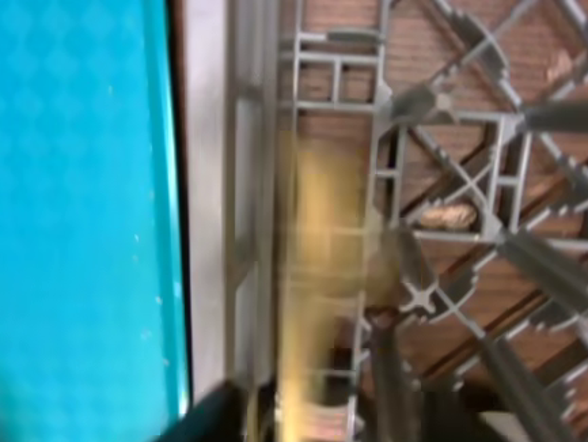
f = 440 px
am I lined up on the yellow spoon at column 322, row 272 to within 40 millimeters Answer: yes
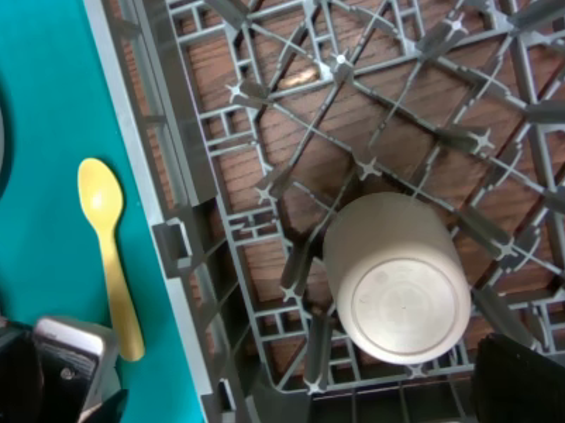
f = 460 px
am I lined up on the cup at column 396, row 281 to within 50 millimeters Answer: no
